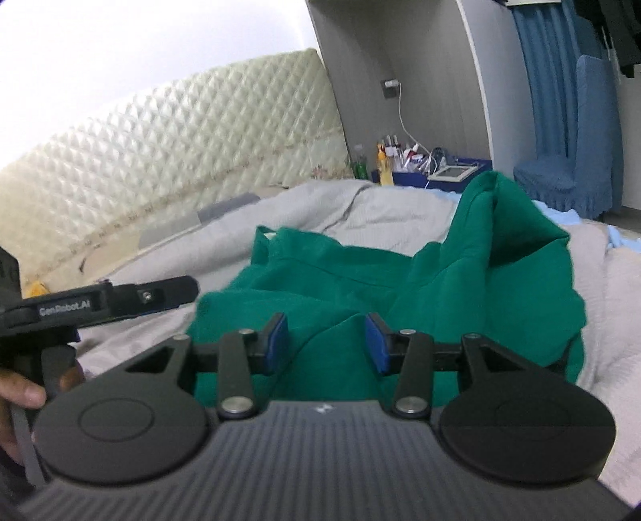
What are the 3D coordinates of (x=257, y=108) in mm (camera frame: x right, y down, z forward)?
(-217, -478, 893)

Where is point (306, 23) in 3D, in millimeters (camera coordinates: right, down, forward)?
(-65, -949, 962)

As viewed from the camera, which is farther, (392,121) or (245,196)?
(392,121)

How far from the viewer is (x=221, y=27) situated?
819 mm

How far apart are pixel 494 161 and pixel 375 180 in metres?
0.54

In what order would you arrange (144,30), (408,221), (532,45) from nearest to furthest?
(408,221)
(144,30)
(532,45)

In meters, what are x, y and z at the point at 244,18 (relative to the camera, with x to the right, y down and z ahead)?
(-0.296, -0.894, 0.850)

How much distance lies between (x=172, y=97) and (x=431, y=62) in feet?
3.44

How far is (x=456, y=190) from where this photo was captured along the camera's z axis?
36.31 inches

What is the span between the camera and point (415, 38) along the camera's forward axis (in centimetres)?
102.4

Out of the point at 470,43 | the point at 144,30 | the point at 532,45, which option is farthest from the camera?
the point at 532,45

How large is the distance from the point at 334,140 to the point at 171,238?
0.74m

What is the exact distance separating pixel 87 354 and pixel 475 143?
4.746 ft

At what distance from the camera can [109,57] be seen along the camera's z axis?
64.4 centimetres

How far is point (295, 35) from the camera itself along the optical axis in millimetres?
974

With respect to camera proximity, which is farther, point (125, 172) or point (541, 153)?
point (541, 153)

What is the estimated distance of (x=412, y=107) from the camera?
123.9 centimetres

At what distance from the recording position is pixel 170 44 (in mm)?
746

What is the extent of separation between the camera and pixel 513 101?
3.749 feet

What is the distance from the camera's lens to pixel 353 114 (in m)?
1.16

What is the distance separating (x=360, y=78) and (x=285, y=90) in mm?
418

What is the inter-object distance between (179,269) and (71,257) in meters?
0.53
